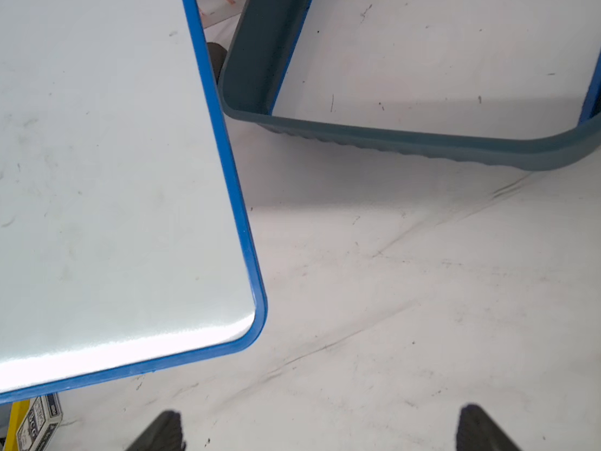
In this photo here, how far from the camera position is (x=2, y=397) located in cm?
19.3

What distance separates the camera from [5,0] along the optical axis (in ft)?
0.62

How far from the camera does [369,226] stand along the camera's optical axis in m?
0.33

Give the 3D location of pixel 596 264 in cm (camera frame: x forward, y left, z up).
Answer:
(22.1, -18.7, -2.3)

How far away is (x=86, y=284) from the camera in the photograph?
0.18 metres

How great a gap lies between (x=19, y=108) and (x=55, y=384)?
0.430 ft

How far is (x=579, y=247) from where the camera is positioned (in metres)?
0.23

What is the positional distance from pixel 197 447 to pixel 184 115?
33.6 centimetres

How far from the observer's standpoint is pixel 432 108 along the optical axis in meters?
0.31

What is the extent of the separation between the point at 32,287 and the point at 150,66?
0.12m

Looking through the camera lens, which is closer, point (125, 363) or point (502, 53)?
point (125, 363)

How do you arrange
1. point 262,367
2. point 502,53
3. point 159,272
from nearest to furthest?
point 159,272 → point 502,53 → point 262,367

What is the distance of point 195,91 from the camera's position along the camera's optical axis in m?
0.18

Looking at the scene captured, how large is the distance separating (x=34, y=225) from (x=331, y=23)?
1.165 ft

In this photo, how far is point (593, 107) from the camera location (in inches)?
9.48

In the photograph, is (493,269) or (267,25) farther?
(267,25)

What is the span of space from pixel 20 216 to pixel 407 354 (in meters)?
0.26

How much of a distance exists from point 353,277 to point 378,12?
0.26 m

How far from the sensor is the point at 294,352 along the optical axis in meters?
0.34

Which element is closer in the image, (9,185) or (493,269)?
(9,185)

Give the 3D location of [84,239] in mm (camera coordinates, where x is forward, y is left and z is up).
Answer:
(184, 107, -7)

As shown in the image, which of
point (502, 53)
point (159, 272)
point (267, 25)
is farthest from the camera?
point (267, 25)

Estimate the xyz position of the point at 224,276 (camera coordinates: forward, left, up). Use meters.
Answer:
(0.172, 0.035, -0.022)
